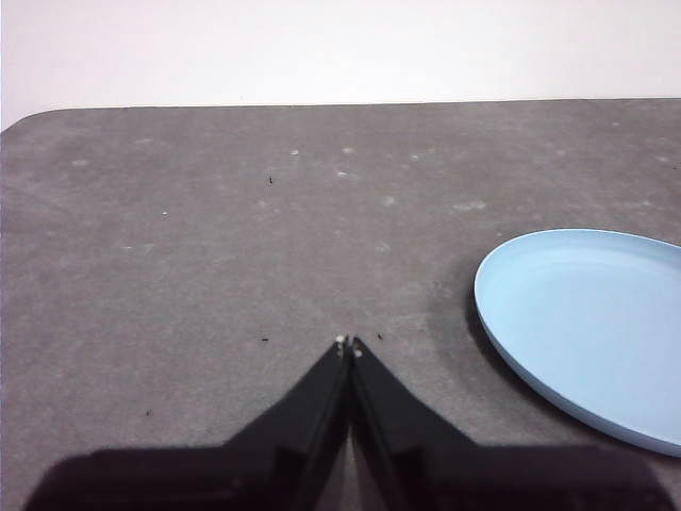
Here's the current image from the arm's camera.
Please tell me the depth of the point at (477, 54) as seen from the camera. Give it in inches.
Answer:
29.0 in
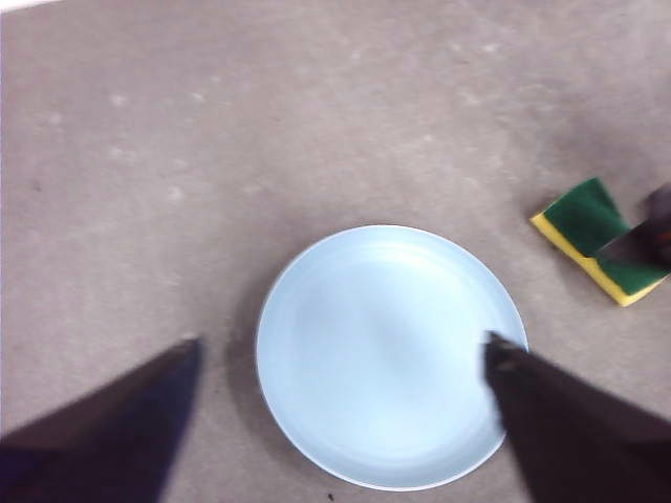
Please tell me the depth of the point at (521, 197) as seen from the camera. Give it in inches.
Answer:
18.1 in
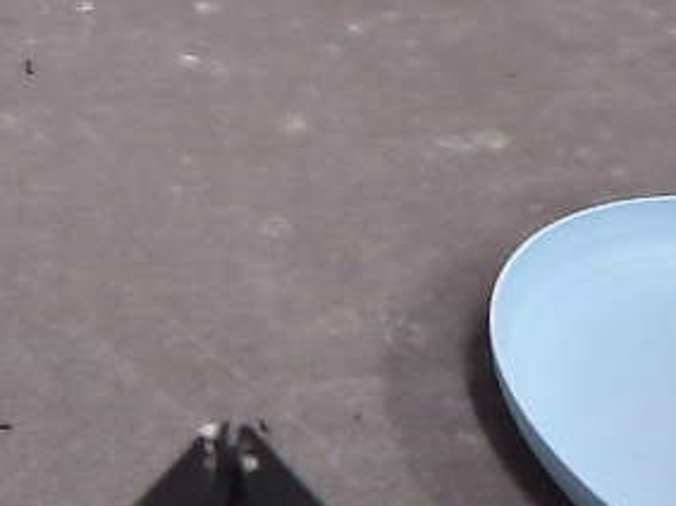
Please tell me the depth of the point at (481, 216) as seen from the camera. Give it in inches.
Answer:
16.7 in
